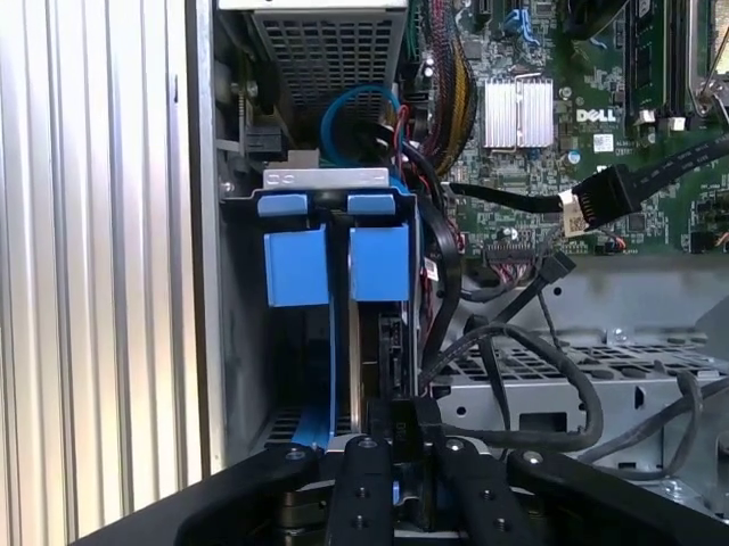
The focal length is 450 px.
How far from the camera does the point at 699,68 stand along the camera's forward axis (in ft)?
0.954

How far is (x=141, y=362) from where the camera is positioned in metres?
0.313

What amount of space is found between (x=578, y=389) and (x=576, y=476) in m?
0.130

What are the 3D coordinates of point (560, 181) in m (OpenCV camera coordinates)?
(0.128, -0.063, 0.294)

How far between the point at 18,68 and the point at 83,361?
0.206 meters

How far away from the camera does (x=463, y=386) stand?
0.722 ft

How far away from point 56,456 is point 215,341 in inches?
10.20

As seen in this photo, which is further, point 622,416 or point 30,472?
point 30,472

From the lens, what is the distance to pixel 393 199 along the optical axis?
0.156m

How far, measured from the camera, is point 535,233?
29.5cm

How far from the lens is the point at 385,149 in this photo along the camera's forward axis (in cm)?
21.8

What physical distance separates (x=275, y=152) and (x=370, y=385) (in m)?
0.095

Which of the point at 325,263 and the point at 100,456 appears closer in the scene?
the point at 325,263

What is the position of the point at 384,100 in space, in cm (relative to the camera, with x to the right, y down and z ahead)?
(0.9, -8.4, 21.4)

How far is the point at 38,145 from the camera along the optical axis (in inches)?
12.07

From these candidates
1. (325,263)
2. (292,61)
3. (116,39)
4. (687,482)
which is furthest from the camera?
(116,39)

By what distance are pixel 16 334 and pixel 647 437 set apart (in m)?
0.389

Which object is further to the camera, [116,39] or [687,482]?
[116,39]

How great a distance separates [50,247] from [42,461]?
0.151m

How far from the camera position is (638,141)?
0.293 meters

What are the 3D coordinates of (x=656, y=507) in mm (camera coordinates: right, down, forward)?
(57, 45, 88)

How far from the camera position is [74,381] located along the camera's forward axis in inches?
12.30

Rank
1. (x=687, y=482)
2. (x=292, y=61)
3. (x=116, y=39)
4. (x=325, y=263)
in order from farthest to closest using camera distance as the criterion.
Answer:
(x=116, y=39) → (x=687, y=482) → (x=292, y=61) → (x=325, y=263)
